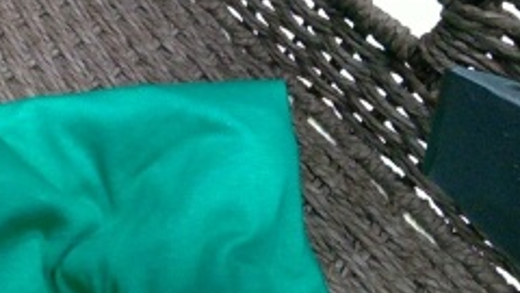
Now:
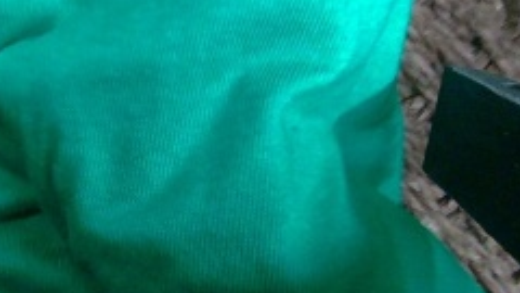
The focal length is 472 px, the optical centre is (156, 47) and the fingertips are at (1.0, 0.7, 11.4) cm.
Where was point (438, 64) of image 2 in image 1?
[348, 235]
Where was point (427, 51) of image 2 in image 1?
[337, 225]
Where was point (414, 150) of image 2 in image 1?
out of view
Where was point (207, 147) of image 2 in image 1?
[193, 281]
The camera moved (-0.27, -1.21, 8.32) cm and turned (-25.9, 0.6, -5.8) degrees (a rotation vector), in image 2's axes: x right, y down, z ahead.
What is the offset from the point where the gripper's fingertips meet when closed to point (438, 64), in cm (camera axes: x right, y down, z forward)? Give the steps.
Match in image 1: (348, 235)
Lens distortion: small
Without the rotation = (348, 235) rotated by (25.9, -0.6, 5.8) degrees = (320, 29)
Parallax in x = 320 - 438 = -118 px
Pixels from centre = 320 - 156 = 164 px
Depth = (focal length * move right - pixels from centre * move ahead) / parallax = (472 * (-0.27) - 164 * 8.32) / (-118) = (-127.44 - 1364.48) / (-118) = -1491.92 / (-118) = 12.6 cm
Right of the camera = (x - centre x) * depth / focal length = (438 - 156) * 12.6 / 472 = 7.5 cm
Down from the camera = (y - centre y) * depth / focal length = (64 - 47) * 12.6 / 472 = 0.5 cm
From the fingertips = (right, down, depth) - fingertips = (7.5, 0.5, 12.6) - (1.0, 0.7, 11.4) = (6.5, -0.2, 1.2) cm
Between the fingers? no
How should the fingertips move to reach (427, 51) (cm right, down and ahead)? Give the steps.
Match in image 1: (337, 225)
Lens distortion: small
Without the rotation = (337, 225) rotated by (25.9, -0.6, 5.8) degrees = (312, 20)
Parallax in x = 312 - 427 = -115 px
Pixels from centre = 312 - 156 = 156 px
Depth = (focal length * move right - pixels from centre * move ahead) / parallax = (472 * (-0.27) - 156 * 8.32) / (-115) = (-127.44 - 1297.92) / (-115) = -1425.36 / (-115) = 12.4 cm
Right of the camera = (x - centre x) * depth / focal length = (427 - 156) * 12.4 / 472 = 7.1 cm
Down from the camera = (y - centre y) * depth / focal length = (51 - 47) * 12.4 / 472 = 0.1 cm
From the fingertips = (right, down, depth) - fingertips = (7.1, 0.1, 12.4) - (1.0, 0.7, 11.4) = (6.1, -0.6, 1.0) cm
Between the fingers? no
